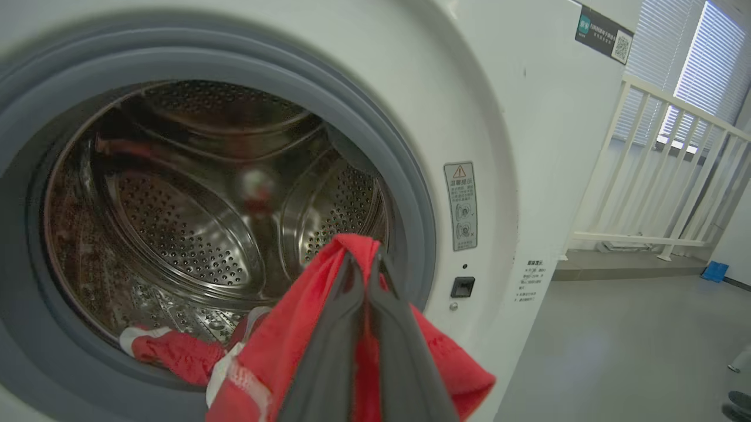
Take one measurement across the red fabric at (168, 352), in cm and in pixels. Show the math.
Physical size ≈ 7.3 cm
Edge pixels: (133, 342), (213, 365)
Size in the image = sqrt((213 - 133)^2 + (365 - 342)^2) = 83 px
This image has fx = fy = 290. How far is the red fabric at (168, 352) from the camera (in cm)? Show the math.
Distance from the camera = focal length * physical size / size in the image = 290 * 7.3 / 83 = 25.5 cm
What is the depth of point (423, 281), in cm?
24.2
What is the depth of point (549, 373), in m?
0.787
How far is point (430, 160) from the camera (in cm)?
21.1
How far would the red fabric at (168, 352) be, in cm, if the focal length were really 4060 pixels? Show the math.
Distance from the camera = focal length * physical size / size in the image = 4060 * 7.3 / 83 = 357.1 cm
